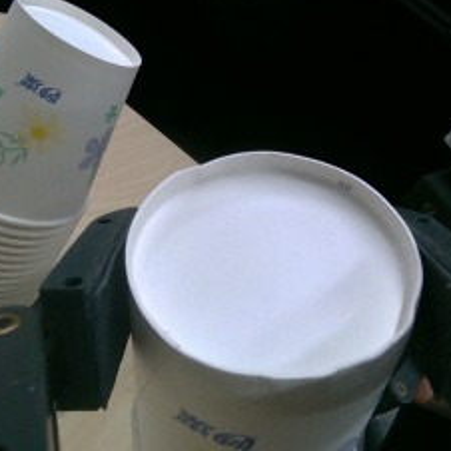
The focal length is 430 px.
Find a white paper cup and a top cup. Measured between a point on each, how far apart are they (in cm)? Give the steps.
White paper cup: at (274, 274), depth ≈ 8.2 cm
Top cup: at (18, 156), depth ≈ 17.1 cm
Difference in the image plane ≈ 9.6 cm
Depth difference = 17.1 − 8.2 = 8.9 cm
Total distance = √(difference in the image plane² + depth difference²) = √(9.6² + 8.9²) = 13.1 cm
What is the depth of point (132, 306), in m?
0.08
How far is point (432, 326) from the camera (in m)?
0.08
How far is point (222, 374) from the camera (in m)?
0.07
